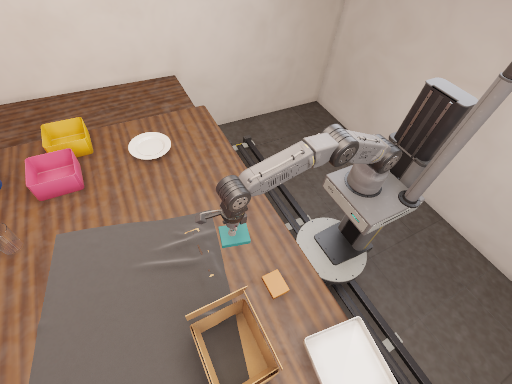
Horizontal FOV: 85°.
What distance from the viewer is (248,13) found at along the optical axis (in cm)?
210.5

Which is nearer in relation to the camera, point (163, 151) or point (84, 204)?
point (84, 204)

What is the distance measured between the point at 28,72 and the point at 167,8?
954 mm

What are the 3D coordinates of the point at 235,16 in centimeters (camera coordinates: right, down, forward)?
(-15.2, -130.3, 207.6)

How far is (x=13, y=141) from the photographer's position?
62.52 inches

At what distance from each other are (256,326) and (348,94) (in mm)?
2488

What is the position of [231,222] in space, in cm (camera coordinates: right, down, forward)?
(-6.8, 8.4, 77.2)

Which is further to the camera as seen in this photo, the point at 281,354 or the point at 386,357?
the point at 386,357

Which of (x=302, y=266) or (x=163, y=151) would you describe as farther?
(x=163, y=151)

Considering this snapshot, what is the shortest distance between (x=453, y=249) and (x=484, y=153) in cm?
71.7

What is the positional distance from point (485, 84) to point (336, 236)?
51.31 inches

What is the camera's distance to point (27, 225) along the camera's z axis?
3.657ft

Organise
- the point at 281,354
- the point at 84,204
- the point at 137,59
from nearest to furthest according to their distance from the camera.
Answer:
the point at 281,354, the point at 84,204, the point at 137,59

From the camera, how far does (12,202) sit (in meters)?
1.175

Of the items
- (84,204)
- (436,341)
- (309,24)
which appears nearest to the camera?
(84,204)

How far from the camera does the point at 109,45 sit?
6.000 ft

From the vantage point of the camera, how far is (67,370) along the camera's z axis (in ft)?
2.720

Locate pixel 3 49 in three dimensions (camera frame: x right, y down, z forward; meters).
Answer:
(-1.442, -0.814, 1.597)

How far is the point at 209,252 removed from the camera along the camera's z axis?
109.9 centimetres

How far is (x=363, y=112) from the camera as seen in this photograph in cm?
262.7

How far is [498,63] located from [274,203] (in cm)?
162.1

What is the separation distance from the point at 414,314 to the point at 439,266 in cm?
44.9

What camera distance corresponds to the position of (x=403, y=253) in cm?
200.9
